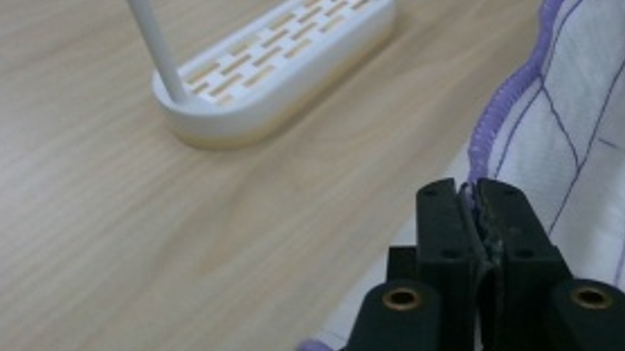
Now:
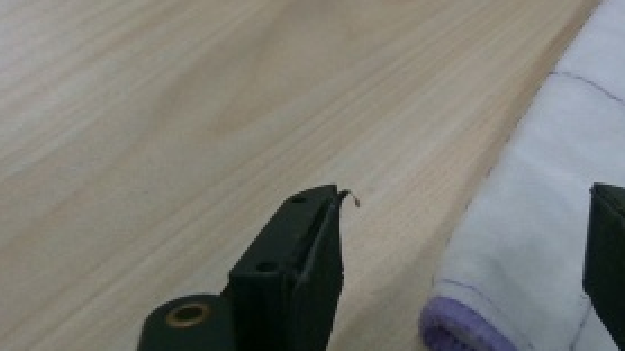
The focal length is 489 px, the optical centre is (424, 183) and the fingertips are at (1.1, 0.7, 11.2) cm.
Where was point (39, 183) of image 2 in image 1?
[72, 325]
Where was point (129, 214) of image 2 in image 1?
[138, 341]
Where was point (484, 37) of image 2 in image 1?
[395, 179]
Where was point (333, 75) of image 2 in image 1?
[285, 220]
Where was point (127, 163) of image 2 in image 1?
[135, 303]
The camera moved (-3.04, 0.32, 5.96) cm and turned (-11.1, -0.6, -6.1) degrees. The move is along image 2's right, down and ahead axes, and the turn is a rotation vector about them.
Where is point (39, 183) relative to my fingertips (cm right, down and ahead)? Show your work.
In image 1: (72, 325)
Lens distortion: small
Without the rotation = (72, 325) rotated by (11.1, 0.6, 6.1) degrees = (82, 190)
Disparity in x = 82 - 39 = 43 px
Pixels from centre = 82 - 424 = -342 px
Depth = (focal length * move right - pixels from centre * move ahead) / disparity = (489 * (-3.04) - (-342) * 5.96) / 43 = (-1486.56 - (-2038.32)) / 43 = 551.76 / 43 = 12.8 cm
Right of the camera = (x - centre x) * depth / focal length = (39 - 424) * 12.8 / 489 = -10.1 cm
Down from the camera = (y - centre y) * depth / focal length = (183 - 183) * 12.8 / 489 = 0.0 cm
Offset = (right, down, depth) - fingertips = (-10.1, 0.0, 12.8) - (1.1, 0.7, 11.2) = (-11.2, -0.7, 1.6) cm
Is that point where the fingertips would close? no
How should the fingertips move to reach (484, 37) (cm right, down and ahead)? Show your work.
In image 1: (395, 179)
Lens distortion: small
Without the rotation = (395, 179) rotated by (11.1, 0.6, 6.1) degrees = (405, 80)
Disparity in x = 405 - 484 = -79 px
Pixels from centre = 405 - 424 = -19 px
Depth = (focal length * move right - pixels from centre * move ahead) / disparity = (489 * (-3.04) - (-19) * 5.96) / (-79) = (-1486.56 - (-113.24)) / (-79) = -1373.32 / (-79) = 17.4 cm
Right of the camera = (x - centre x) * depth / focal length = (484 - 424) * 17.4 / 489 = 2.1 cm
Down from the camera = (y - centre y) * depth / focal length = (37 - 183) * 17.4 / 489 = -5.2 cm
Offset = (right, down, depth) - fingertips = (2.1, -5.2, 17.4) - (1.1, 0.7, 11.2) = (1.0, -5.9, 6.2) cm
Is that point where the fingertips would close? no
